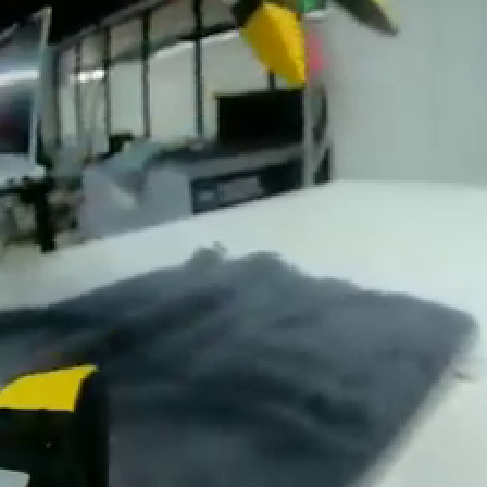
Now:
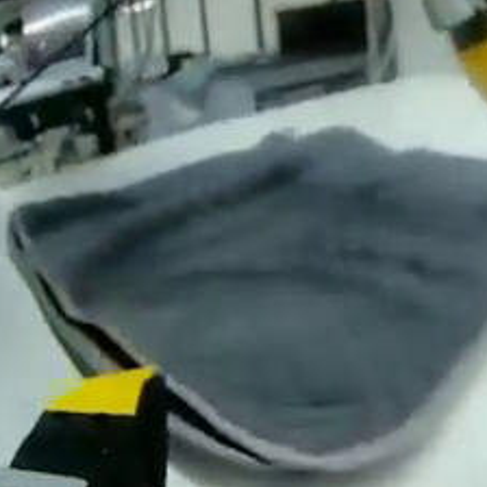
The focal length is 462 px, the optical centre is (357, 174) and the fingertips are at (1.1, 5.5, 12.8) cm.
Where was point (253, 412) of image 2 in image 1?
out of view
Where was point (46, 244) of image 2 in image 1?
out of view
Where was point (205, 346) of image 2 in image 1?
[136, 465]
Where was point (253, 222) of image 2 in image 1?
[181, 351]
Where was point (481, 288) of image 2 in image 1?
[374, 426]
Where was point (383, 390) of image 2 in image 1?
out of view
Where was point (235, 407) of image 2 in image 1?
out of view
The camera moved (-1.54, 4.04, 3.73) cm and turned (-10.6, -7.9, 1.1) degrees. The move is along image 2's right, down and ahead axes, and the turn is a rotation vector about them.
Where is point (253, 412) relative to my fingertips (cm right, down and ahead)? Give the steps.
In image 1: out of view, so can't triangulate
Depth by eye ≈ 13.7 cm
Right of the camera ≈ -3.5 cm
Down from the camera ≈ 8.0 cm
Offset = (right, down, depth) - fingertips = (-3.5, 8.0, 13.7) - (1.1, 5.5, 12.8) = (-4.6, 2.5, 0.9) cm
Is that point where the fingertips would close? no
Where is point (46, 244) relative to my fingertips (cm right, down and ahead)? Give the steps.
In image 1: out of view, so can't triangulate
Depth by eye ≈ 26.9 cm
Right of the camera ≈ -21.9 cm
Down from the camera ≈ 5.0 cm
Offset = (right, down, depth) - fingertips = (-21.9, 5.0, 26.9) - (1.1, 5.5, 12.8) = (-23.0, -0.5, 14.1) cm
Is that point where the fingertips would close? no
